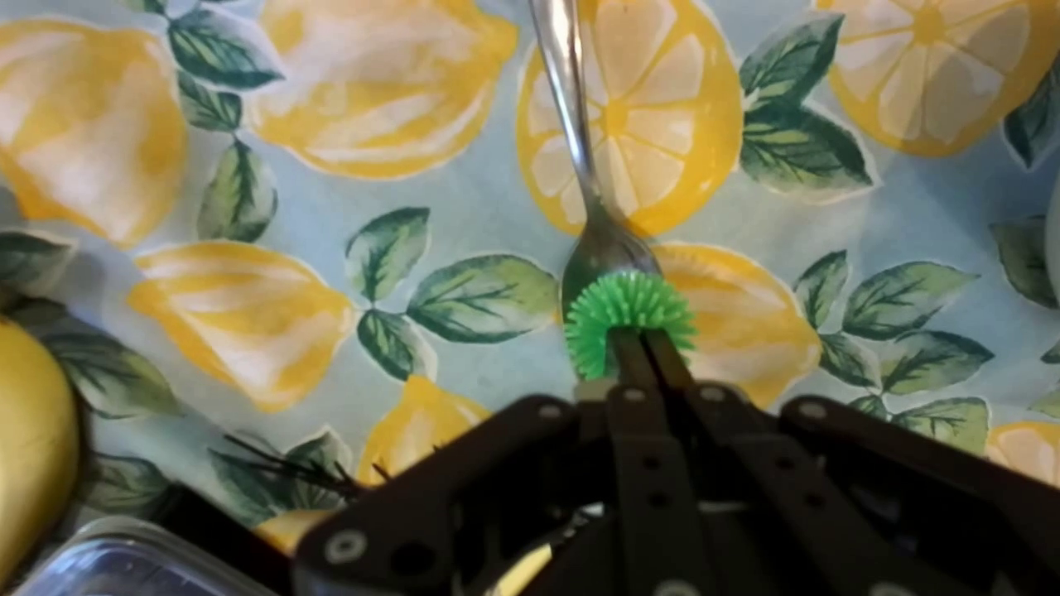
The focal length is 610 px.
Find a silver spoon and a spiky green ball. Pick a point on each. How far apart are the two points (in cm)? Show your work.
Silver spoon: at (613, 251), depth ~ 20.8 cm
Spiky green ball: at (631, 299), depth ~ 17.0 cm
Offset in the image plane ~ 1.6 cm
Depth offset = 20.8 - 17.0 = 3.8 cm
Straight-line distance = sqrt(offset in the image plane**2 + depth offset**2) = sqrt(1.6**2 + 3.8**2) = 4.1 cm
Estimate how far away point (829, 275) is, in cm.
21.2
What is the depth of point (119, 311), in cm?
22.3
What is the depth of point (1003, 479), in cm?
9.9
